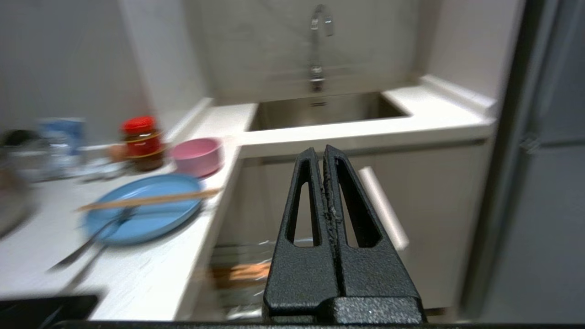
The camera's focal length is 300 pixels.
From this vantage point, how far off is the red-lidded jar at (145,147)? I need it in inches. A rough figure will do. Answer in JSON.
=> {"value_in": 26}
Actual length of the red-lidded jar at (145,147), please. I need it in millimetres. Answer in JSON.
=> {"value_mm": 123}
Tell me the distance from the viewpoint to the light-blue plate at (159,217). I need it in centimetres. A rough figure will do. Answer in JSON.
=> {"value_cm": 51}
